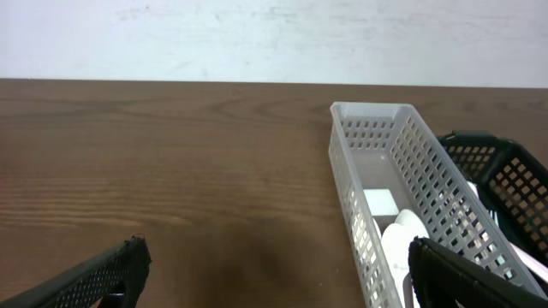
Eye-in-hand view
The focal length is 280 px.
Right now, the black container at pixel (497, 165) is 42 cm from the gripper tips.
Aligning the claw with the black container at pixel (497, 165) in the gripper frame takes 31 cm right and 11 cm down.
